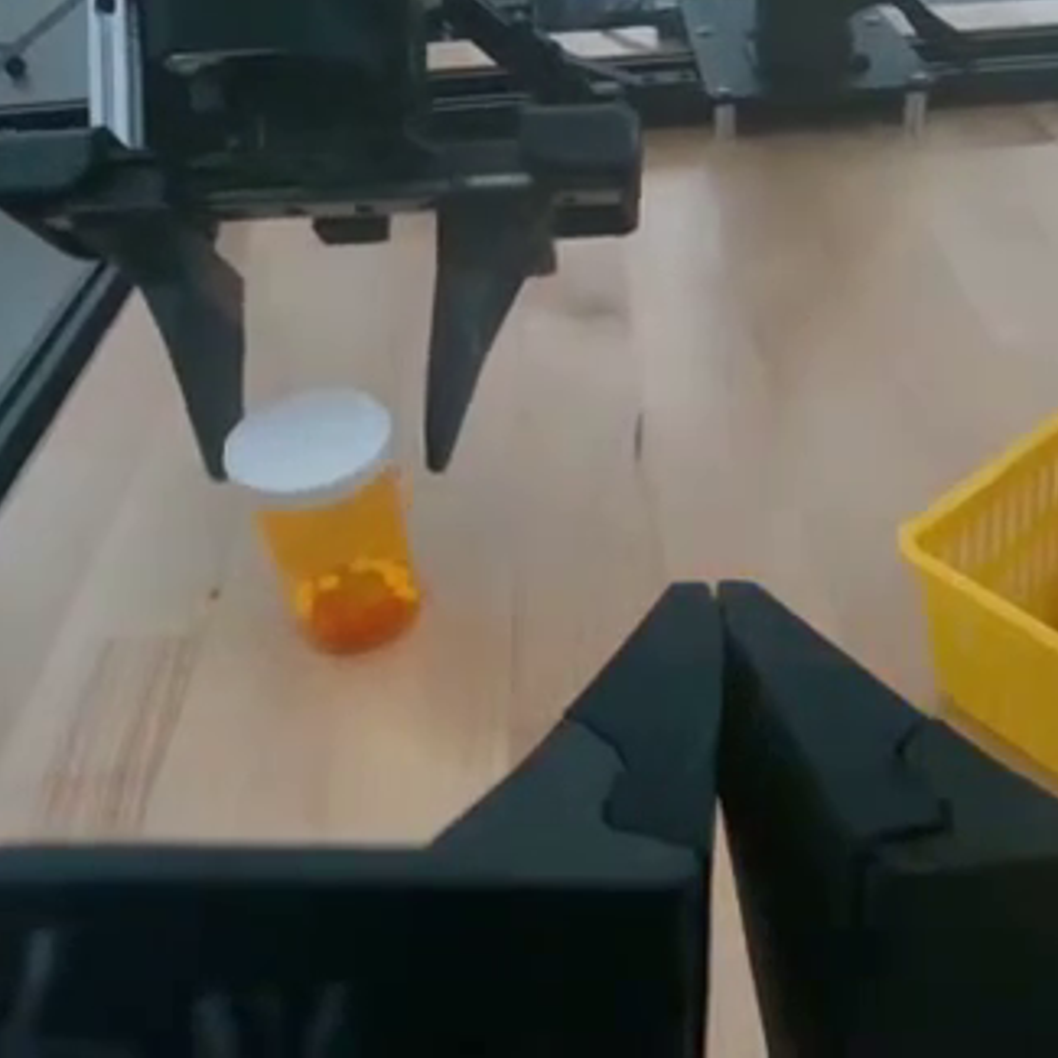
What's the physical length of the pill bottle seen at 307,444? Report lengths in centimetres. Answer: About 7.7 centimetres
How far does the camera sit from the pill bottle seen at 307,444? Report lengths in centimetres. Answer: About 28.7 centimetres
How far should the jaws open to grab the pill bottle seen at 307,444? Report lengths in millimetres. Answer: About 39 millimetres
